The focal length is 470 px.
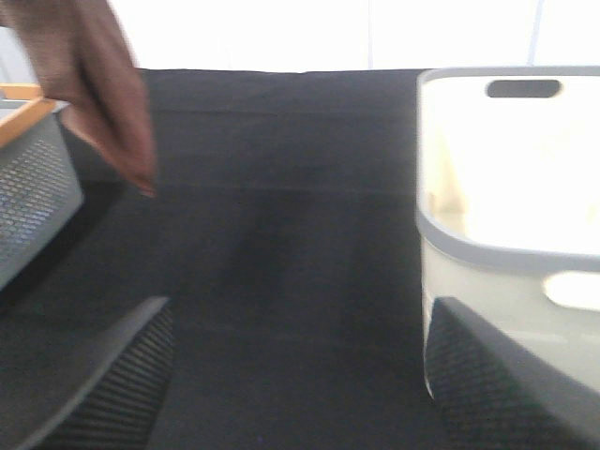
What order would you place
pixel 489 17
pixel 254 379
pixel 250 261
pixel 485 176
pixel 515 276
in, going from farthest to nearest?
pixel 489 17
pixel 250 261
pixel 485 176
pixel 254 379
pixel 515 276

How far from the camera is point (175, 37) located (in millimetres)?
1366

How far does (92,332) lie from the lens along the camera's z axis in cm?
54.5

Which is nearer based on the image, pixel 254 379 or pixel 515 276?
pixel 515 276

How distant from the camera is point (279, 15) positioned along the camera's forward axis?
1268 millimetres

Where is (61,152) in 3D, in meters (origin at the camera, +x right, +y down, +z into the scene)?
(-0.370, -0.088, 0.733)

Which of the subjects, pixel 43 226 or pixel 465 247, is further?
pixel 43 226

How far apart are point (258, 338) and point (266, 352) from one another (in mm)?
22

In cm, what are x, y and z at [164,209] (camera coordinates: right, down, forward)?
(-21.7, 0.1, 75.1)

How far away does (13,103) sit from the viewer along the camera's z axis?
776mm

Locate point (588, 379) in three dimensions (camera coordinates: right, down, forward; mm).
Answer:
(210, 124, 345)

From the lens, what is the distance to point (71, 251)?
676 millimetres

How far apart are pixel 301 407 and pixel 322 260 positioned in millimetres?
211

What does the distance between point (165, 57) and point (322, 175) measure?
846mm

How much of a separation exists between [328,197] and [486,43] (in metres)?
0.735

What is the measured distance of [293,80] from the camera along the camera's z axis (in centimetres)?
121.8

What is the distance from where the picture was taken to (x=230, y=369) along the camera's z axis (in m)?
0.486

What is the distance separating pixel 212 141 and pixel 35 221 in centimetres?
36.9

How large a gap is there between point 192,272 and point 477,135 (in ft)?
1.271

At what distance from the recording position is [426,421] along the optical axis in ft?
1.390

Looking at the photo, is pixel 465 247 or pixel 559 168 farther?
pixel 559 168

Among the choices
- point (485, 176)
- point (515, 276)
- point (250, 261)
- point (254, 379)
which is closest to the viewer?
point (515, 276)

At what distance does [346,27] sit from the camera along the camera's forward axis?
4.099 ft
